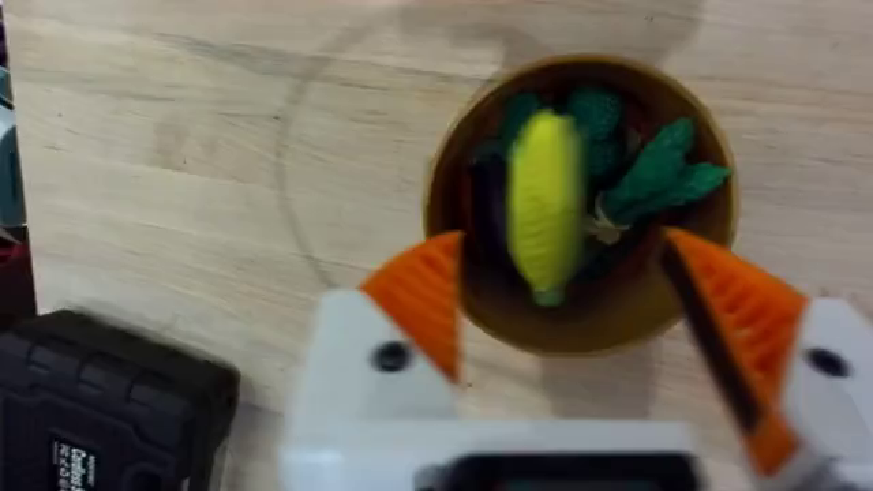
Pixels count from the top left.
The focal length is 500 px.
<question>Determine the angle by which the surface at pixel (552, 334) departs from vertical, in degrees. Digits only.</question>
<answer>12</answer>
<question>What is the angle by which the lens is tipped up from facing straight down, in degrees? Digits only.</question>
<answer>14</answer>
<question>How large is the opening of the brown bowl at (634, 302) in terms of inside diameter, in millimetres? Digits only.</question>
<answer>135</answer>
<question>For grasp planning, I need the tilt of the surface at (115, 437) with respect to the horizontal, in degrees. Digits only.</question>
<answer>4</answer>
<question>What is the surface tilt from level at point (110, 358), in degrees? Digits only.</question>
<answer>63</answer>
